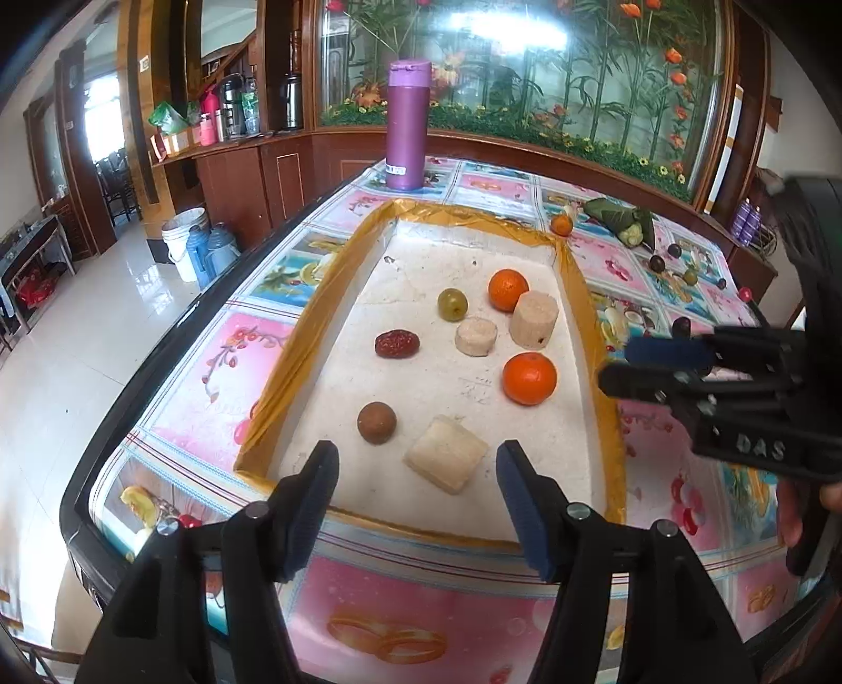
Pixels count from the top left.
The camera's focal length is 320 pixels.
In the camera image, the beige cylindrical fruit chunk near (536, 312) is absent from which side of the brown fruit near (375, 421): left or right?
Left.
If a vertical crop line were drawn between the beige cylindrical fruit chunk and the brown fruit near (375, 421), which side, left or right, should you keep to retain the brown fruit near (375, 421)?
Left.
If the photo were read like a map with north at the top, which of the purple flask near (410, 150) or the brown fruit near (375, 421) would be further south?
The brown fruit.
